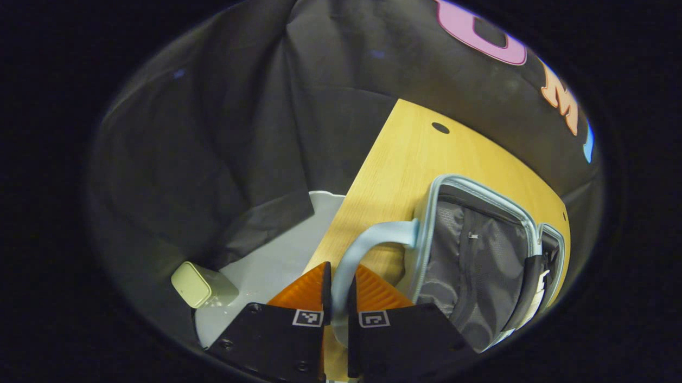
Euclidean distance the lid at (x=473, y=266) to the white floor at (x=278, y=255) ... 79 cm
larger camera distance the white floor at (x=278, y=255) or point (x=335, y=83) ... the white floor at (x=278, y=255)
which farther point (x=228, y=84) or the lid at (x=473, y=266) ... point (x=228, y=84)
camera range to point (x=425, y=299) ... 13 cm
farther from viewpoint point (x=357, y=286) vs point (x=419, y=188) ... point (x=419, y=188)
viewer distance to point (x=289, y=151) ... 62 cm
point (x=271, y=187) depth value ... 68 cm
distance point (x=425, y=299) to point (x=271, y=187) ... 69 cm
